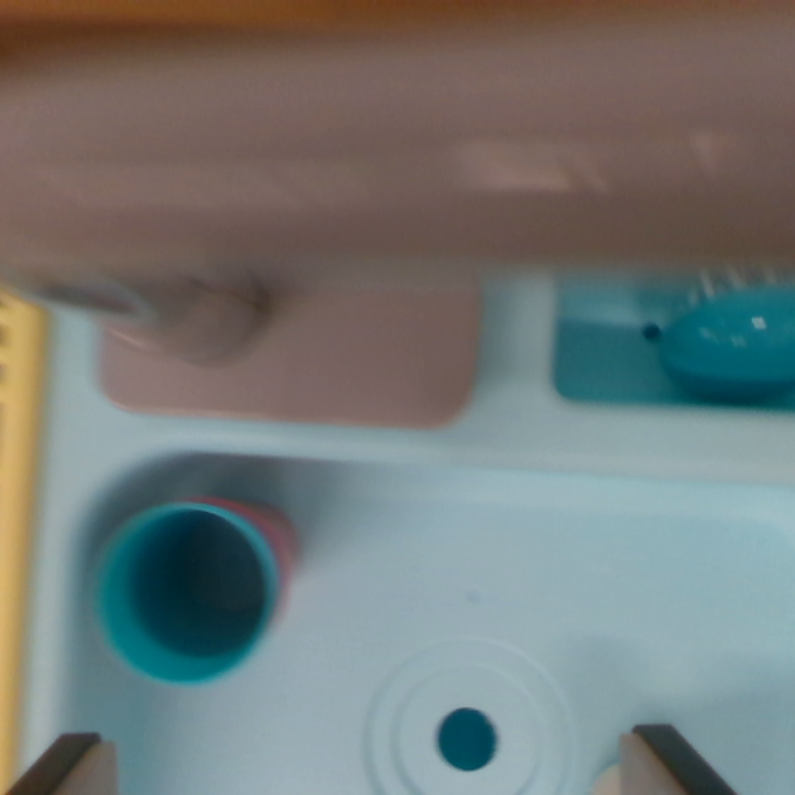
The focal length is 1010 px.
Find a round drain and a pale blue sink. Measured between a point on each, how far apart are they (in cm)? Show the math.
Round drain: pixel (464, 737), depth ≈ 29.9 cm
Pale blue sink: pixel (664, 563), depth ≈ 29.5 cm
Gap across the image ≈ 7.8 cm
Depth gap = 29.9 − 29.5 = 0.4 cm
Total distance = √(gap across the image² + depth gap²) = √(7.8² + 0.4²) = 7.8 cm
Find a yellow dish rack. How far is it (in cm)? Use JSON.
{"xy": [0, 496], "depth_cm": 23.3}
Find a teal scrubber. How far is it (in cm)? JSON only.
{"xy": [747, 338], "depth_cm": 23.8}
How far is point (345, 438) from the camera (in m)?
0.232
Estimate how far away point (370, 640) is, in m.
0.299
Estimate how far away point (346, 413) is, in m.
0.221
